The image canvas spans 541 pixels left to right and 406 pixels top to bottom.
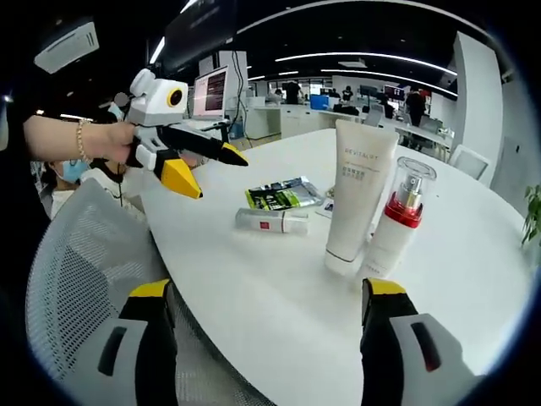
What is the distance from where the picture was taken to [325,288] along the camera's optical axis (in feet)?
0.672

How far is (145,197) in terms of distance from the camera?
449 millimetres

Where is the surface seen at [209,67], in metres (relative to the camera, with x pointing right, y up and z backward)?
(-1.648, 3.851, -3.766)

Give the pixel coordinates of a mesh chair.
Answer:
[75,254]

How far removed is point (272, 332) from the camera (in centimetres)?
16.2

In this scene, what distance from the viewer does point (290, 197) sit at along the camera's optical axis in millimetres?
386

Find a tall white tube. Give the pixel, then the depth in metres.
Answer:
[357,196], 0.158 metres

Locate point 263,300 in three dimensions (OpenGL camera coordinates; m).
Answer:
(-0.005, -0.120, -0.199)

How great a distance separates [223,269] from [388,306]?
0.223m

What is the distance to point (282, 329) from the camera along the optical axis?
165 millimetres

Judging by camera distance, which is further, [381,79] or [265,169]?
[381,79]

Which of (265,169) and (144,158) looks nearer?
(144,158)

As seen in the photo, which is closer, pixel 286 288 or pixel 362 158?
pixel 362 158

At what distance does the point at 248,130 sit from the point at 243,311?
12.627 feet

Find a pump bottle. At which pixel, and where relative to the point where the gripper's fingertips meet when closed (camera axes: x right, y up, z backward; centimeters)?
(396, 225), offset (10.1, 3.6, 0.1)

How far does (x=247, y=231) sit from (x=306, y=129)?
2748 millimetres

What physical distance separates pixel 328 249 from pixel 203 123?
0.715 metres

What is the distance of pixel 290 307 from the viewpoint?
0.189 meters

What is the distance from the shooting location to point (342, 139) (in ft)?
0.491

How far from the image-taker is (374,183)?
14.3 cm
